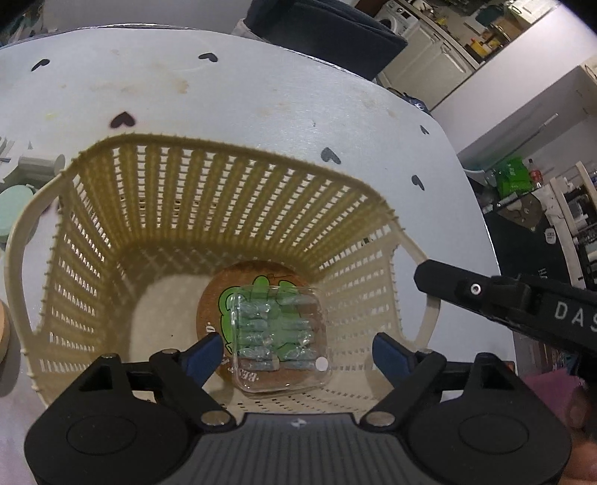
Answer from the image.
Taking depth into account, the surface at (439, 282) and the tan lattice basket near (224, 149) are 0.133 m apart.
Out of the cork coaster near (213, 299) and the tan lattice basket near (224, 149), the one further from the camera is the cork coaster.
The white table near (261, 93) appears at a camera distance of 0.299 m.
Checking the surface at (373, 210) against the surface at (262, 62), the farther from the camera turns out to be the surface at (262, 62).
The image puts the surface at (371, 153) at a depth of 0.350 m.
